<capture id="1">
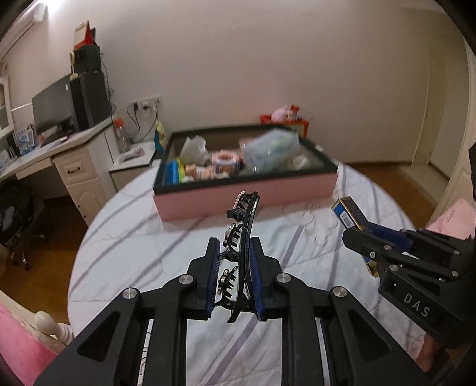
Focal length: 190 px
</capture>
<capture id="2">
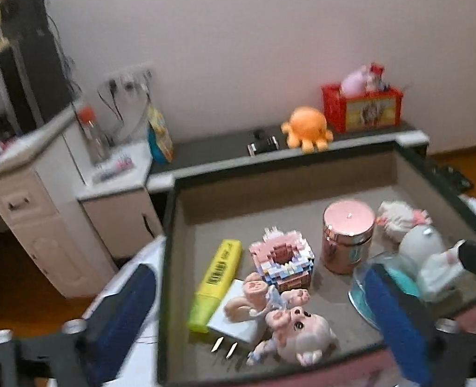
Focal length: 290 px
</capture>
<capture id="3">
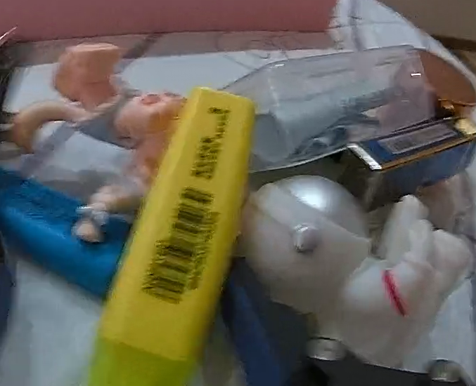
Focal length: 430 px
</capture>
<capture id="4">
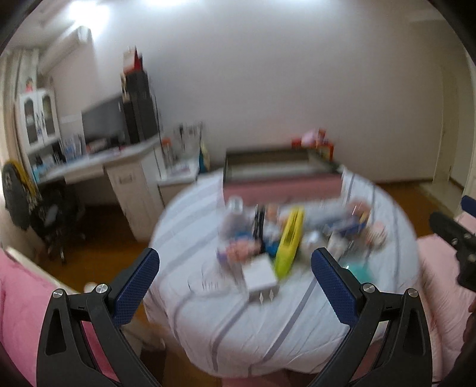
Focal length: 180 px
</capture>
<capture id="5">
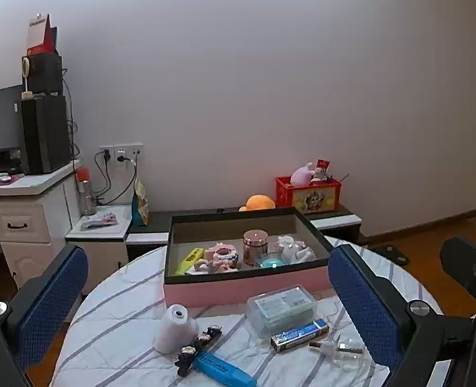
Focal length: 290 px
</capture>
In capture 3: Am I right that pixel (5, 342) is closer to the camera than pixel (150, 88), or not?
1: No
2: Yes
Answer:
2: Yes
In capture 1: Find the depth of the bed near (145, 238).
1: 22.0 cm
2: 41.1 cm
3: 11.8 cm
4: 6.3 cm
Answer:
1: 22.0 cm
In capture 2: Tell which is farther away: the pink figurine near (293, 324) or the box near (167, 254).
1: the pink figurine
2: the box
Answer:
2: the box
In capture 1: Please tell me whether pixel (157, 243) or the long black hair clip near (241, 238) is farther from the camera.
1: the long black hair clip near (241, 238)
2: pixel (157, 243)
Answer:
2: pixel (157, 243)
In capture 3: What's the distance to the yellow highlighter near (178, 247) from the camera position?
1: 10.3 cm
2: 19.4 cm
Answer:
1: 10.3 cm
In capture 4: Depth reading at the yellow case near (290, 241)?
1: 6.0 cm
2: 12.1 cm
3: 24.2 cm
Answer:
3: 24.2 cm
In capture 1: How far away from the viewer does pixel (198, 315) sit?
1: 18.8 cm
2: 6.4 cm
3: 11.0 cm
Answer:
2: 6.4 cm
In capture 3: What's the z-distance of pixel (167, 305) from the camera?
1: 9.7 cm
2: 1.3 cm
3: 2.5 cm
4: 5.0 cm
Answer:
1: 9.7 cm
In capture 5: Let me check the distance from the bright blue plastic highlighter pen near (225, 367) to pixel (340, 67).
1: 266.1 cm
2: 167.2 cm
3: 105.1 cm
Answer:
2: 167.2 cm
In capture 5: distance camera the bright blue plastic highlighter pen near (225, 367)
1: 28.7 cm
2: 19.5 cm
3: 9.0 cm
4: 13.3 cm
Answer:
1: 28.7 cm
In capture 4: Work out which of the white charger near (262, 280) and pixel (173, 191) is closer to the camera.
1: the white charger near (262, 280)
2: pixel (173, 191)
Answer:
1: the white charger near (262, 280)
